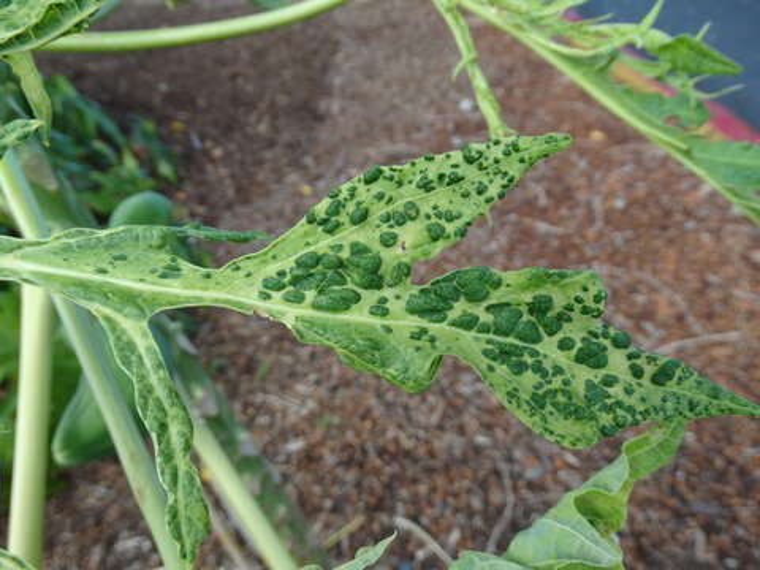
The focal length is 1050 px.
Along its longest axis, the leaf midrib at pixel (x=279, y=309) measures one hundred ninety millimetres.
